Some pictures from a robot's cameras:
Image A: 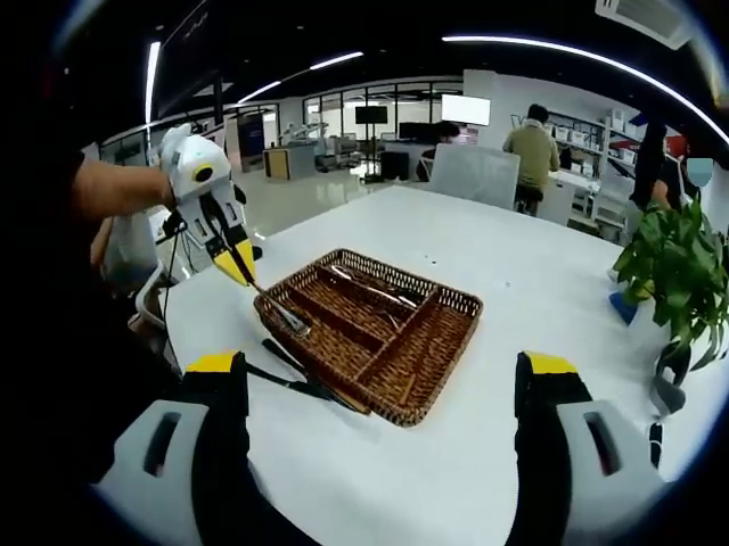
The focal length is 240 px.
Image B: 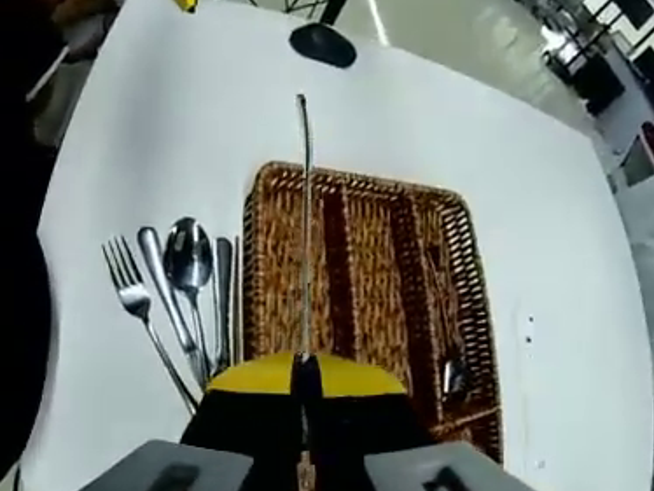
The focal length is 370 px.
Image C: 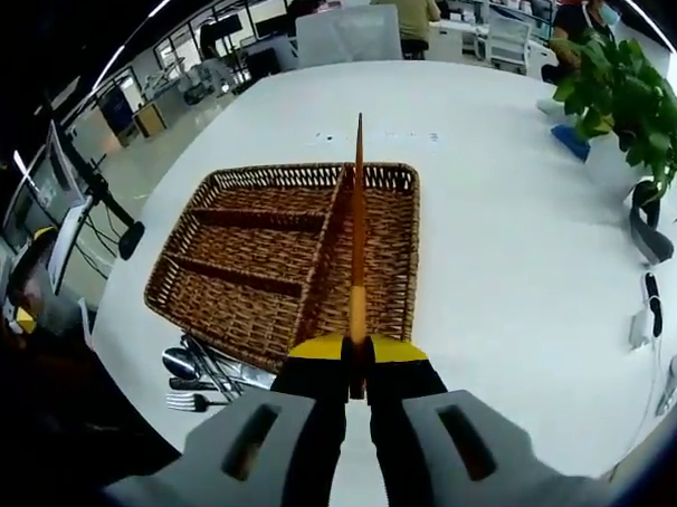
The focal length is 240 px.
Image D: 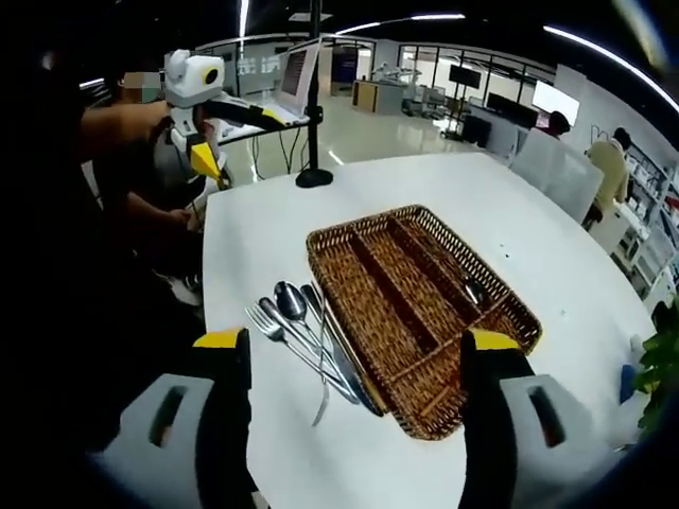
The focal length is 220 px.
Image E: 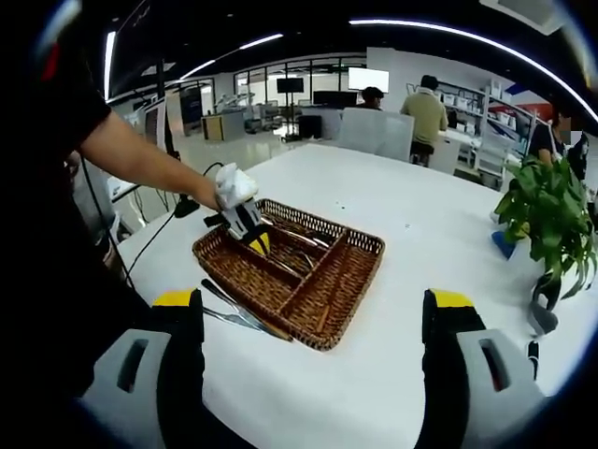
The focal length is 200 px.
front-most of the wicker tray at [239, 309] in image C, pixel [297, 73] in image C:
the wicker tray at [239, 309] in image C
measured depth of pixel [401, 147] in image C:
14.4 inches
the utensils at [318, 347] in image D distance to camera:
10.8 inches
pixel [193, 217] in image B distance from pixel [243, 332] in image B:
4.7 inches
